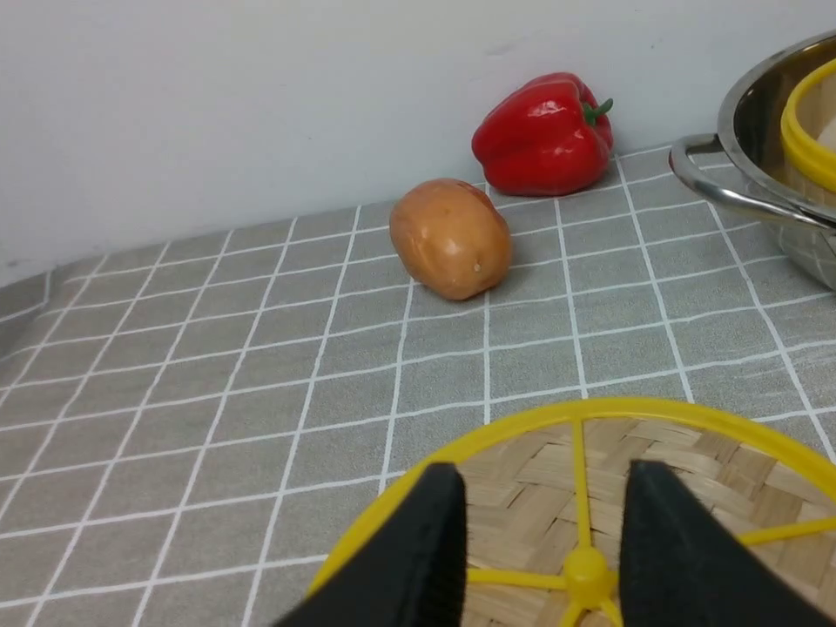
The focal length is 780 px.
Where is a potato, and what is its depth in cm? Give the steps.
Pixel: (448, 227)
Edges: (403, 262), (499, 213)
Size in pixels = sqrt((499 - 403)^2 + (262 - 213)^2) = 108 px
Actual size: about 5.6 cm
Distance = focal length * actual size / size in pixels = 780 * 5.6 / 108 = 40.4 cm
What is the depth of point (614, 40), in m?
0.486
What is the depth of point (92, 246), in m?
0.532
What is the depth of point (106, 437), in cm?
37.2
